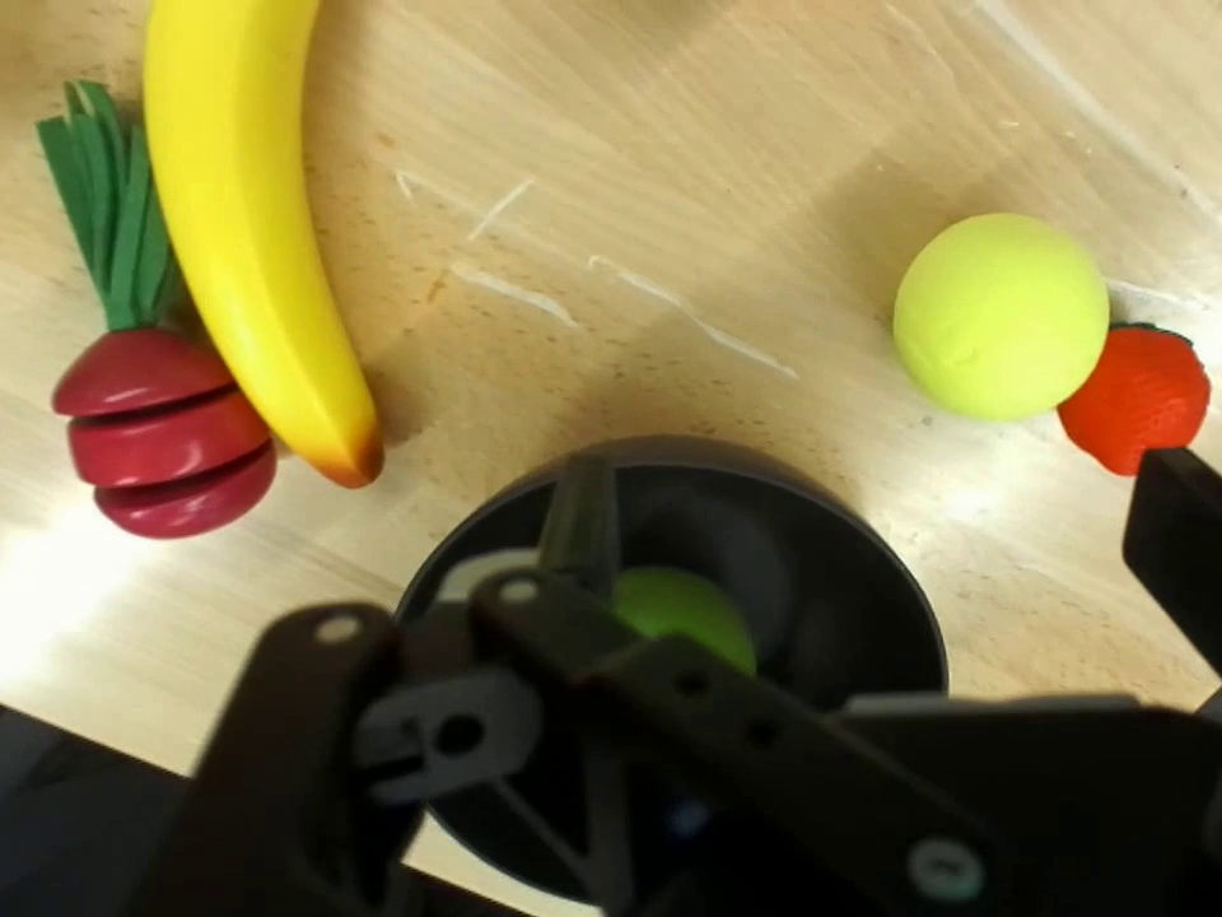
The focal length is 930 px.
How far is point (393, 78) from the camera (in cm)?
28.2
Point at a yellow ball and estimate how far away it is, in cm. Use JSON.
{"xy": [1001, 316], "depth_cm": 25.5}
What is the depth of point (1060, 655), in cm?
35.0
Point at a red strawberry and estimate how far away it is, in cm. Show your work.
Pixel: (1138, 396)
Edges: (1099, 462), (1184, 337)
Size in pixels = √((1184 - 1099)² + (462 - 337)²) = 151 px
Real size ≈ 4.5 cm
Depth = focal length · real size / size in pixels = 930 · 4.5 / 151 = 27.7 cm
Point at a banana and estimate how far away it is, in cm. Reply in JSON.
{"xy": [237, 229], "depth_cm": 25.2}
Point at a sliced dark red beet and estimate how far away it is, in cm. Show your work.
Pixel: (168, 432)
Edges: (162, 408), (177, 480)
Size in pixels = √((177 - 162)² + (480 - 408)²) = 74 px
Real size ≈ 2.1 cm
Depth = focal length · real size / size in pixels = 930 · 2.1 / 74 = 26.4 cm
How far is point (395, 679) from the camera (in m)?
0.102
